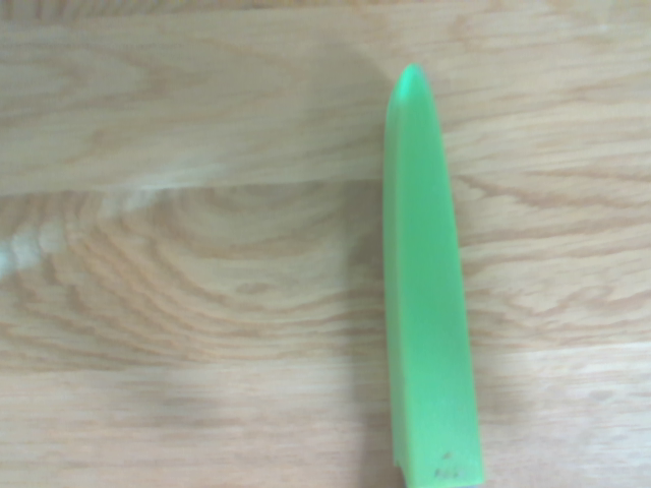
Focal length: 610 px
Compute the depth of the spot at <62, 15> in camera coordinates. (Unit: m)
Approximately 0.177 m.
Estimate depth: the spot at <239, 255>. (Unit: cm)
Somewhere near 17.5 cm.
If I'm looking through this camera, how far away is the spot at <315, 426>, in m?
The camera is 0.173 m from the spot at <315, 426>.
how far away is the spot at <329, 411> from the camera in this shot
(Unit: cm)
17.3 cm or so.
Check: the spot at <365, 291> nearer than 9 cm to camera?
no
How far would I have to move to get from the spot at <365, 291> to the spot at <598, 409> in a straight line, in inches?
Around 2.9 in.
